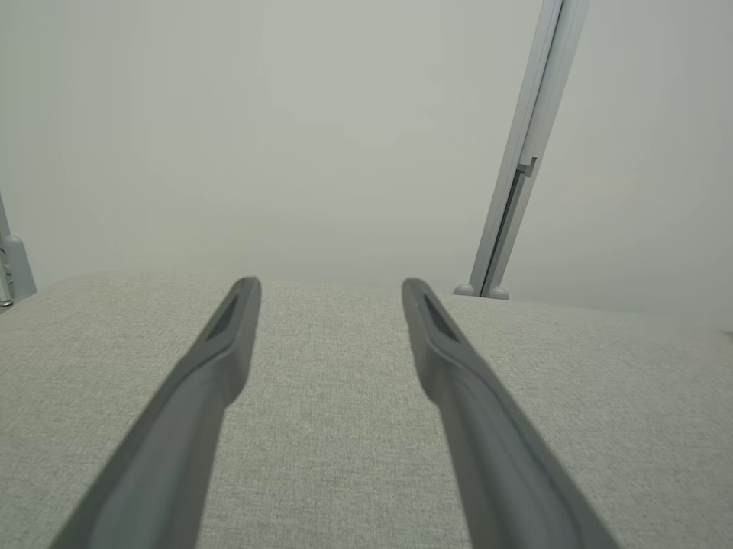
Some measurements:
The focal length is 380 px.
**Is the spot at pixel (667, 23) or is the spot at pixel (251, 432) the farther one from the camera?**
The spot at pixel (667, 23).

**depth from camera for the spot at pixel (462, 458)
[cm]**
6.9 cm.

**Is the spot at pixel (279, 142) nearer the camera than the spot at pixel (219, 388), or is it the reverse?**
The spot at pixel (219, 388).

**What's the z-distance of the spot at pixel (234, 354) from the camera? [cm]**
7.9 cm.

